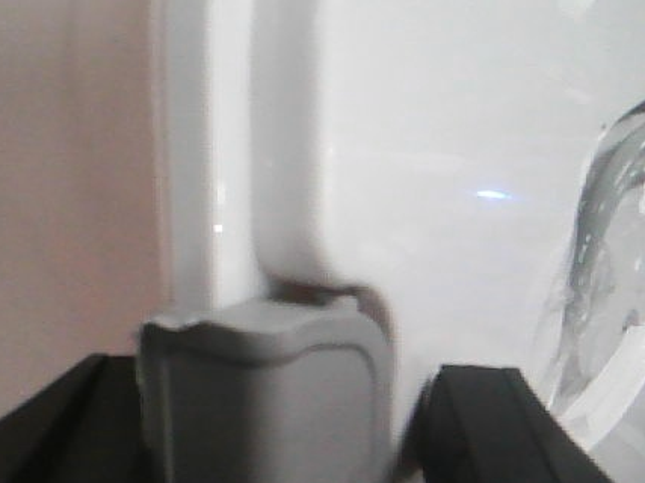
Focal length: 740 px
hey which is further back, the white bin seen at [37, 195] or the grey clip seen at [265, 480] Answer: Looks like the white bin.
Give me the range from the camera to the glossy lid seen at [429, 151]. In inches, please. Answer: Depth: 4.5 inches.
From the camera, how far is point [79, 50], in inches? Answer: 3.9 inches from the camera.
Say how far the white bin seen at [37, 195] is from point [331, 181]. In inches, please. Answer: About 2.0 inches apart.
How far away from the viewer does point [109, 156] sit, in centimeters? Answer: It's 10.0 centimeters away.
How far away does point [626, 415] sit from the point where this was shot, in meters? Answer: Close to 0.291 meters.
